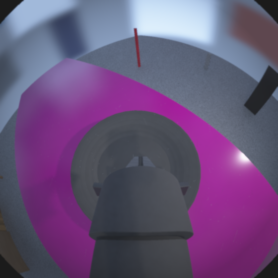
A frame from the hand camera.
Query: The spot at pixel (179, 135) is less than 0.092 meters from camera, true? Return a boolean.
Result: False
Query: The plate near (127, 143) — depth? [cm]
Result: 22.2 centimeters.
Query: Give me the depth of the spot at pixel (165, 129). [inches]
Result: 8.5 inches.
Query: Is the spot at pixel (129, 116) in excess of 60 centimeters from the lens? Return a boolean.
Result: False
